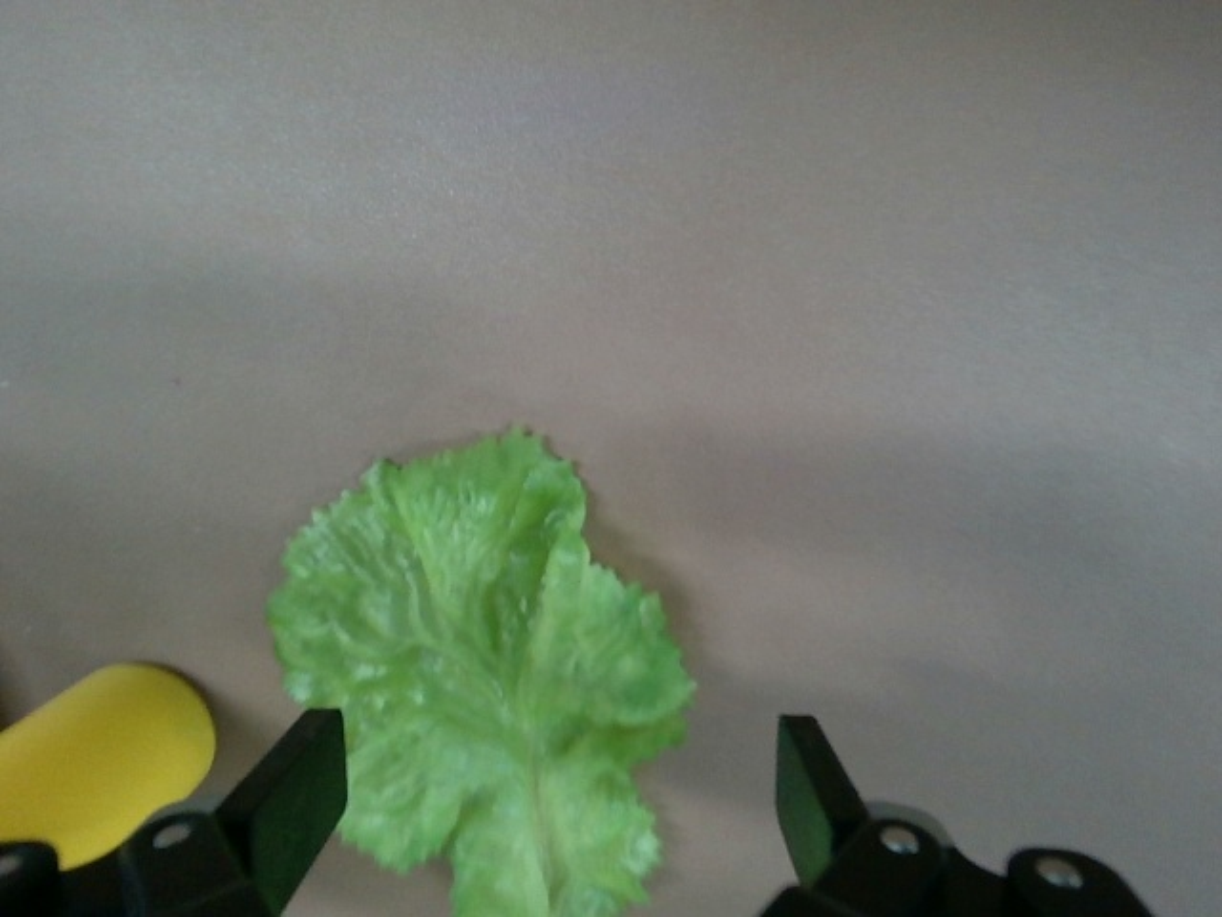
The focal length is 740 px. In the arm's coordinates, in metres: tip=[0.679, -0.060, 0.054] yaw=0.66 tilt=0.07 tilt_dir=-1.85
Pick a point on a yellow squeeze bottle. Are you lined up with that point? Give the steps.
Yellow squeeze bottle: pixel (121, 746)
Going straight down, the gripper lands at: (580, 666)
Offset right in the picture ≈ -0.122 m
Offset up in the picture ≈ -0.019 m
Picture right, in the arm's axes = (cos(yaw), sin(yaw)) = (cos(0.66), sin(0.66)) = (0.790, 0.613)
Picture up, in the arm's axes = (-sin(yaw), cos(yaw)) = (-0.613, 0.790)
Move = offset right * picture right + offset up * picture up = -0.122 * (0.790, 0.613) + (-0.019) * (-0.613, 0.790) = (-0.085, -0.090) m
Target = tip + move = (0.679, -0.060) + (-0.085, -0.090) = (0.594, -0.150) m
Length of the move = sqrt((-0.085)^2 + (-0.090)^2) = 0.124 m
Lined up (within 0.02 m)? 0.124 >= 0.02, so no
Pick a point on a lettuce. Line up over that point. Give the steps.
Lettuce: pixel (503, 679)
Going straight down, the gripper lands at: (580, 666)
Offset right in the picture ≈ -0.022 m
Offset up in the picture ≈ -0.007 m
Picture right, in the arm's axes = (cos(yaw), sin(yaw)) = (cos(0.66), sin(0.66)) = (0.790, 0.613)
Picture up, in the arm's axes = (-sin(yaw), cos(yaw)) = (-0.613, 0.790)
Move = offset right * picture right + offset up * picture up = -0.022 * (0.790, 0.613) + (-0.007) * (-0.613, 0.790) = (-0.013, -0.019) m
Target = tip + move = (0.679, -0.060) + (-0.013, -0.019) = (0.666, -0.079) m
Length of the move = sqrt((-0.013)^2 + (-0.019)^2) = 0.023 m
Lined up before the move (within 0.02 m)? 0.023 >= 0.02, so no
